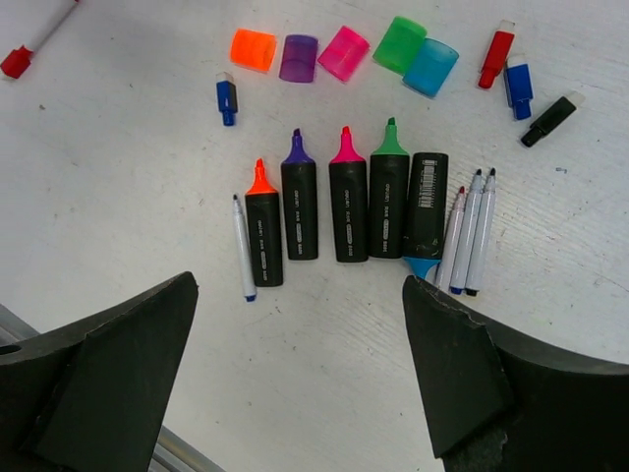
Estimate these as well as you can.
Measure the straight-line distance from pixel x=348, y=297 to pixel x=372, y=324. Use cm.
=> 2.7cm.
What's the camera depth reading for pixel x=348, y=297?
1) 49.7cm
2) 29.7cm
=> 2
i need the depth for pixel x=372, y=324
1) 18.5cm
2) 29.3cm
=> 2
I'd like to know which is nearer the camera: pixel x=601, y=40 or pixel x=67, y=230.
1) pixel x=601, y=40
2) pixel x=67, y=230
=> 1
I'd like to know the distance between pixel x=611, y=86 and pixel x=346, y=329.
1) 5.1cm
2) 24.1cm
3) 11.1cm
=> 2
